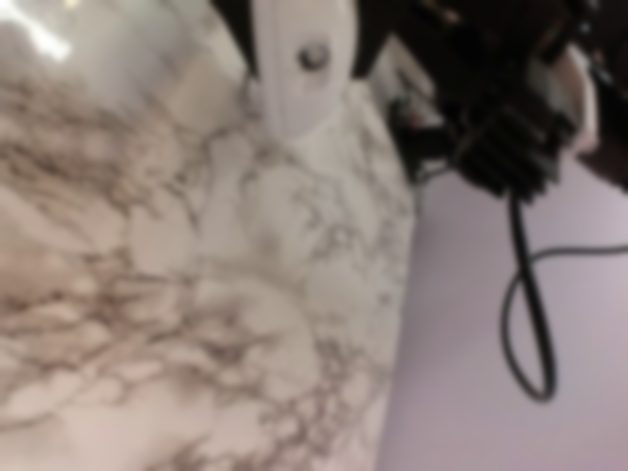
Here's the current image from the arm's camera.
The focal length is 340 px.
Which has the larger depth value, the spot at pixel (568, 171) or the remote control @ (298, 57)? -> spot at pixel (568, 171)
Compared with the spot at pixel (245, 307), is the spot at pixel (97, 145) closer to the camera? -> yes
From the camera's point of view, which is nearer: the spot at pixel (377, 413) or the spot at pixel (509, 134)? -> spot at pixel (509, 134)
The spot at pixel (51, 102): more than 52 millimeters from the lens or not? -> yes
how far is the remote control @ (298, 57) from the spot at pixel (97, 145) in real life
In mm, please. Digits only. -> 99
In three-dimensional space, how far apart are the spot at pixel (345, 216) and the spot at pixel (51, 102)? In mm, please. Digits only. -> 276
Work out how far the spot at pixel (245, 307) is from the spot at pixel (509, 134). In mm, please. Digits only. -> 170
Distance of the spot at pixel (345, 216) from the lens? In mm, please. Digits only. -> 333
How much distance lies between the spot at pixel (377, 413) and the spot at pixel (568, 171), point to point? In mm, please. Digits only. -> 645
